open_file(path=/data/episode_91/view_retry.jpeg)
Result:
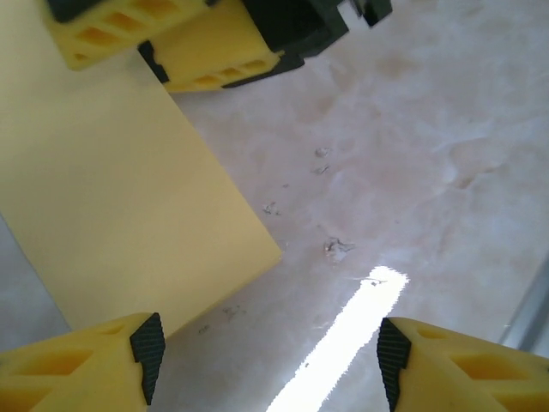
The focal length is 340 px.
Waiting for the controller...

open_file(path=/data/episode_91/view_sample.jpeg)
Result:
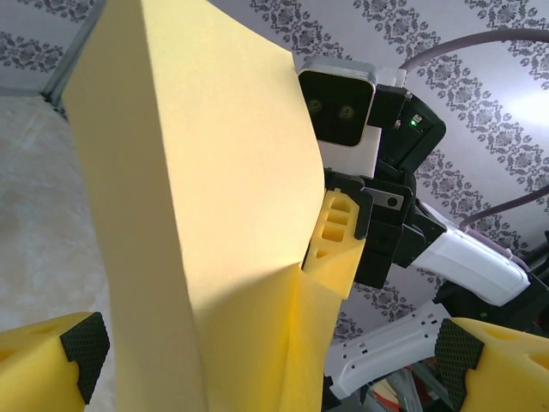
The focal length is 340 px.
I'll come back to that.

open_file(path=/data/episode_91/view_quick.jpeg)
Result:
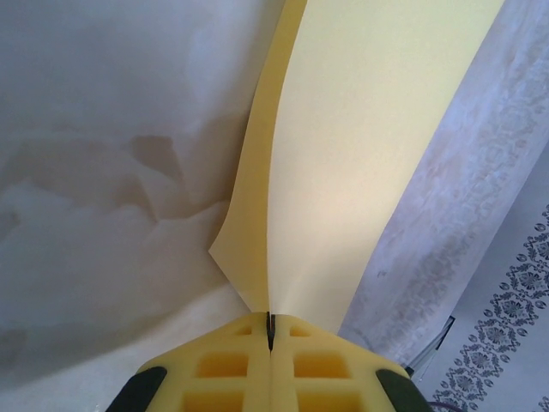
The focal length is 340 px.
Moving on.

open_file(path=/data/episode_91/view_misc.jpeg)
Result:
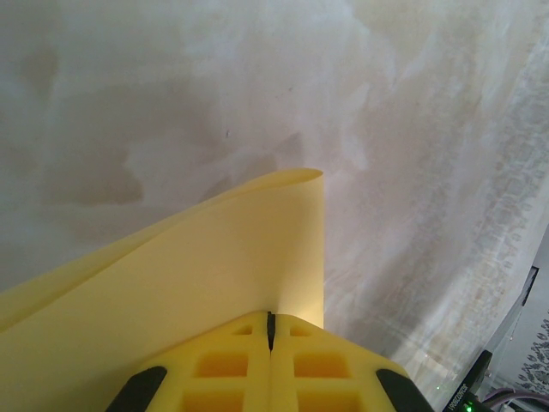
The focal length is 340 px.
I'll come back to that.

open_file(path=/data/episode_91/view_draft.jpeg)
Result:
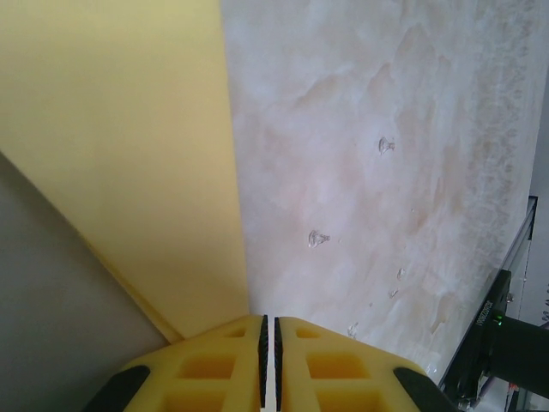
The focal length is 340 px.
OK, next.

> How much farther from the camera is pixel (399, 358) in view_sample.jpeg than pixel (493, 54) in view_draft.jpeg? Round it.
22 centimetres.
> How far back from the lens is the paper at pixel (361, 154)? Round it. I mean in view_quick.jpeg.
13 centimetres.
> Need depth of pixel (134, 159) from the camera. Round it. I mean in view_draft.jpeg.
6 centimetres.
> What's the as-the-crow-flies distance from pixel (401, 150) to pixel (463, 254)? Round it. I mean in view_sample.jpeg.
16 centimetres.
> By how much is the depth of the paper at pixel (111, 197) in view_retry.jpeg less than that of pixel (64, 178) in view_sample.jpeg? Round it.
44 centimetres.
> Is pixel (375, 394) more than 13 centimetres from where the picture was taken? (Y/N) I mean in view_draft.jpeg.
N.
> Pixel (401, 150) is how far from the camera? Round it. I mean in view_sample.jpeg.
27 centimetres.
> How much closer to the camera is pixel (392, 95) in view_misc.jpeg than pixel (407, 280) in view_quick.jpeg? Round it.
17 centimetres.
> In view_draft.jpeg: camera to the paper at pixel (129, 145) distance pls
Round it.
6 centimetres.
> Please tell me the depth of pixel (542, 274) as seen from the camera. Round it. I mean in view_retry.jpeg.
20 centimetres.
